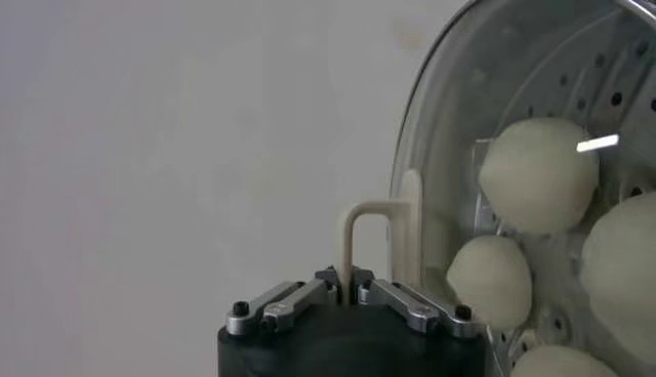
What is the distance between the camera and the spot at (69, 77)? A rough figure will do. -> 54 centimeters.
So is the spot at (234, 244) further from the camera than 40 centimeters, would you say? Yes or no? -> Yes.
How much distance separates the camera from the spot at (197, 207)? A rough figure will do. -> 53 centimeters.
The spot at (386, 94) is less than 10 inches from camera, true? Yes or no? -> No.
